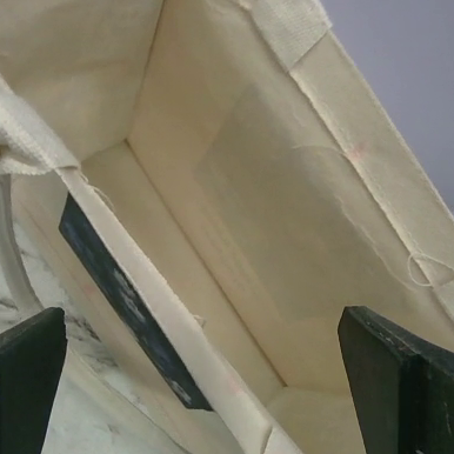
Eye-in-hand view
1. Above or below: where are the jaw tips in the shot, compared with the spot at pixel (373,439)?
Above.
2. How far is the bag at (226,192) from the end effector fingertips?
9.4 inches.
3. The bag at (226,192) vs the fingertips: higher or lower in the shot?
Higher.
